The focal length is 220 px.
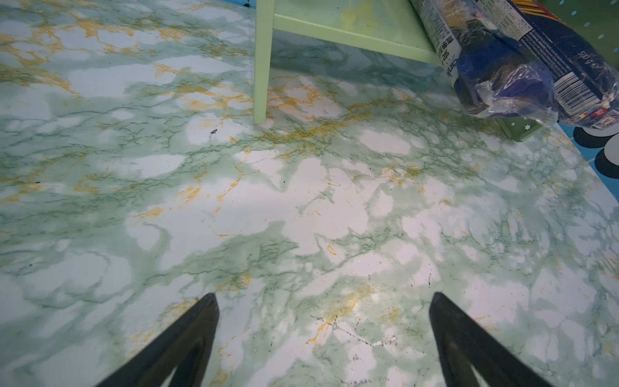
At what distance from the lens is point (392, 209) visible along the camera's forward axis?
270mm

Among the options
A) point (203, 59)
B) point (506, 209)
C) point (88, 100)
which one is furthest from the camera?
point (506, 209)

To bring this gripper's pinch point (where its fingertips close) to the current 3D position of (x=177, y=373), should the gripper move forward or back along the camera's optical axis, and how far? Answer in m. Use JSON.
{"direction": "back", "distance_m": 0.017}

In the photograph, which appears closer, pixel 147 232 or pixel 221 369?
pixel 221 369

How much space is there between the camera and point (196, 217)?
0.20 metres

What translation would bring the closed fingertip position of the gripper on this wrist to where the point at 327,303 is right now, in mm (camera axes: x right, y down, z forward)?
(4, 56, 105)

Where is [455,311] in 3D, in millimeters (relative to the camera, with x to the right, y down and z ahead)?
(48, 45, 79)

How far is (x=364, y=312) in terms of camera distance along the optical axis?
0.21 m

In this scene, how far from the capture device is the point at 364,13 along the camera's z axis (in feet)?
0.67

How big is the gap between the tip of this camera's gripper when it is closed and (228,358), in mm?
122

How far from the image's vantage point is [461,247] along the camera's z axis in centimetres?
27.6

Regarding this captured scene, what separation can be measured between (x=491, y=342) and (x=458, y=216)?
0.27 m

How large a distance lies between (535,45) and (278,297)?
0.38m

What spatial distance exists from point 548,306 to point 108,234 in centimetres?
48.0

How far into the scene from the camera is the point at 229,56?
0.30m

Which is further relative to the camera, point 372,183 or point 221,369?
point 372,183

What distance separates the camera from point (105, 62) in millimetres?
240

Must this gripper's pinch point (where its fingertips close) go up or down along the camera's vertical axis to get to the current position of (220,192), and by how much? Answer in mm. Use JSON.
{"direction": "up", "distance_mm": 40}

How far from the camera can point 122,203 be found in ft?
0.61

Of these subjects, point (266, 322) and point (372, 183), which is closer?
point (266, 322)

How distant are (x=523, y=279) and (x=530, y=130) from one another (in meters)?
0.28

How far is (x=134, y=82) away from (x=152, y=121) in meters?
0.06

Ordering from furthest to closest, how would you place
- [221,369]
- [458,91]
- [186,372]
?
[458,91] > [221,369] > [186,372]

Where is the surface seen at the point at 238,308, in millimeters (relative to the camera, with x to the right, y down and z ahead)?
(-69, 99, 177)

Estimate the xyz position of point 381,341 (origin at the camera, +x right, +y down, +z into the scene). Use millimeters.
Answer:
(53, 138, 199)

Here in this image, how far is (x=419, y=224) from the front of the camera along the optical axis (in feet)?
0.89

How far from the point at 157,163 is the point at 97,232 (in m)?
0.07
